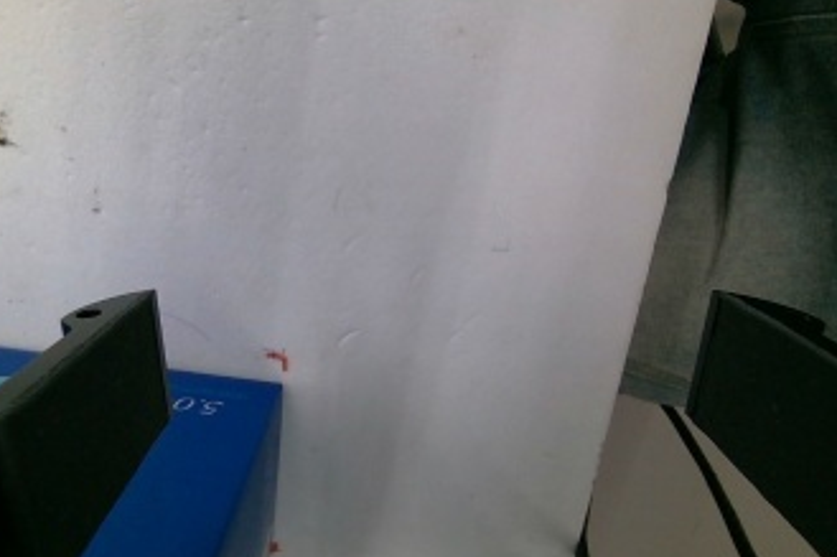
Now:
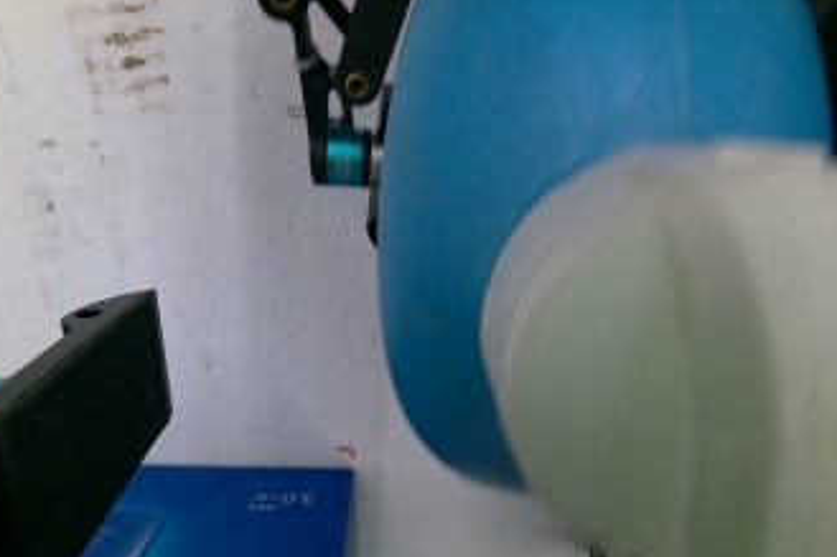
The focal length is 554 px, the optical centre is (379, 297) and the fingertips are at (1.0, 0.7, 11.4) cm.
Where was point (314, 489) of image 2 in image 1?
[223, 398]
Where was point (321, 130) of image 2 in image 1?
out of view
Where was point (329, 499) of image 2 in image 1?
[241, 413]
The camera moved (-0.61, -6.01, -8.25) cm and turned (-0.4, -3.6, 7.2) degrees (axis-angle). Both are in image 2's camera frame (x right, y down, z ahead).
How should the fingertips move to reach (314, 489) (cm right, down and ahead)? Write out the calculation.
Same point in image 1: (223, 398)
Lens distortion: small
Without the rotation = (223, 398) rotated by (0.4, 3.6, -7.2) degrees = (273, 409)
Disparity in y = 409 - 489 = -80 px
Pixels from centre = 409 - 297 = 112 px
Depth = (focal length × move down - pixels from centre × move ahead) / disparity = (554 × (-6.01) - 112 × (-8.25)) / (-80) = (-3329.54 - (-924)) / (-80) = -2405.54 / (-80) = 30.1 cm
Right of the camera = (x - centre x) × depth / focal length = (314 - 379) × 30.1 / 554 = -3.5 cm
Down from the camera = (y - centre y) × depth / focal length = (489 - 297) × 30.1 / 554 = 10.4 cm
From the fingertips = (right, down, depth) - fingertips = (-3.5, 10.4, 30.1) - (1.0, 0.7, 11.4) = (-4.5, 9.7, 18.7) cm
Between the fingers? no
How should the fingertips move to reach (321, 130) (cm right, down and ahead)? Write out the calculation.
Same point in image 1: out of view, so can't triangulate
Depth by eye ≈ 13.3 cm
Right of the camera = (x - centre x) × depth / focal length = (321 - 379) × 13.3 / 554 = -1.4 cm
Down from the camera = (y - centre y) × depth / focal length = (130 - 297) × 13.3 / 554 = -4.0 cm
From the fingertips = (right, down, depth) - fingertips = (-1.4, -4.0, 13.3) - (1.0, 0.7, 11.4) = (-2.4, -4.7, 1.9) cm
Between the fingers? no
